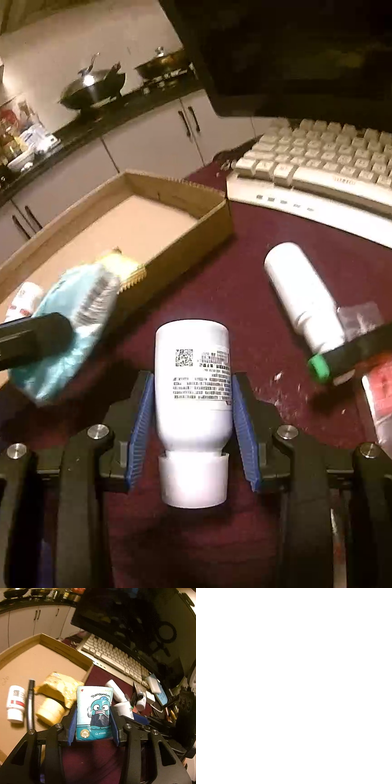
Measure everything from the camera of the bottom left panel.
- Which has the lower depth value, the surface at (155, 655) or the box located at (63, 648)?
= box located at (63, 648)
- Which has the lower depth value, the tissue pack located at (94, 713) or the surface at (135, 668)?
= tissue pack located at (94, 713)
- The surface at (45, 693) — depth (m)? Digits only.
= 0.161
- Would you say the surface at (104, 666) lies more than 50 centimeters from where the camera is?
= No
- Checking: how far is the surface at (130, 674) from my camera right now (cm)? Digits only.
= 36.0
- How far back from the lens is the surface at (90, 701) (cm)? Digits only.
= 11.5
